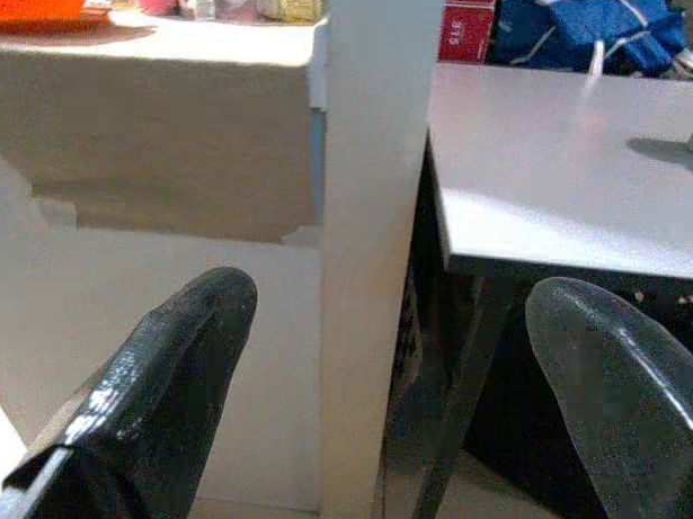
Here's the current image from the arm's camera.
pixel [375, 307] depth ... 52.7 centimetres
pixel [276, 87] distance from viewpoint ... 38.3 centimetres
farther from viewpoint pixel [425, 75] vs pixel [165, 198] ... pixel [165, 198]
